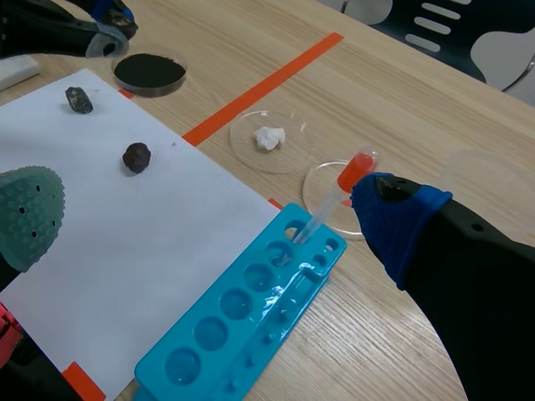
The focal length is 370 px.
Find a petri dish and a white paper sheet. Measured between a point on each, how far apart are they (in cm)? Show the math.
Petri dish: pixel (289, 156), depth ≈ 38.9 cm
White paper sheet: pixel (145, 242), depth ≈ 31.0 cm
Difference across the image ≈ 15.3 cm
Depth difference = 38.9 - 31.0 = 7.9 cm
Total distance = √(difference across the image² + depth difference²) = √(15.3² + 7.9²) = 17.2 cm
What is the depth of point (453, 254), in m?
0.078
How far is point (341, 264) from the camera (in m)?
0.319
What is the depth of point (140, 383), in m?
0.221
